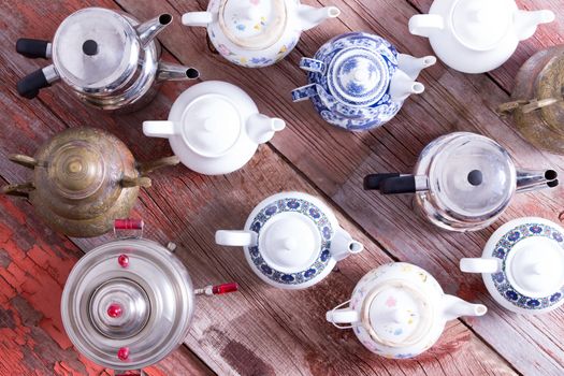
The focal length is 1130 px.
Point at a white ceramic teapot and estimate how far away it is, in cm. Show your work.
Location: (400, 309)
Endpoints: (327, 314), (486, 307)
Size in the image = sqrt((486 - 327)^2 + (314 - 307)^2) = 159 px
Actual size ≈ 23.9 cm
Depth = focal length * actual size / size in the image = 1130 * 23.9 / 159 = 169.9 cm
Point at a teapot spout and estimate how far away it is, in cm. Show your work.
Location: (316, 15)
Endpoints: (300, 18), (340, 11)
Size in the image = sqrt((340 - 300)^2 + (18 - 11)^2) = 41 px
Actual size ≈ 6.1 cm
Depth = focal length * actual size / size in the image = 1130 * 6.1 / 41 = 168.1 cm
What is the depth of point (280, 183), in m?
1.828
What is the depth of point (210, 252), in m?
1.832
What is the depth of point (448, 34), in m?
1.730
